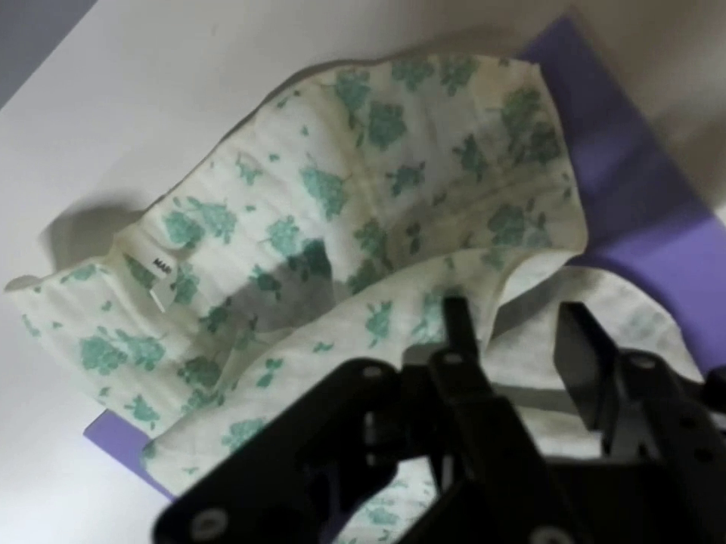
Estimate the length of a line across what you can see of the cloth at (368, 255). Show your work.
Physical span ≈ 18.5 cm
Endpoints: (29, 331), (580, 208)
Span in the image = √((580 - 29)² + (331 - 208)²) = 565 px
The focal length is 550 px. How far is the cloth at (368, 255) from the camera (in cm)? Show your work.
Depth = focal length · physical span / span in the image = 550 · 18.5 / 565 = 18.0 cm
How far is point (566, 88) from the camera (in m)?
0.167
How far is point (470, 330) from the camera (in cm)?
14.4
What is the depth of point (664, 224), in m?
0.182
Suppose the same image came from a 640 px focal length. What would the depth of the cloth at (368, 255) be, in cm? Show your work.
Depth = focal length · physical span / span in the image = 640 · 18.5 / 565 = 21.0 cm
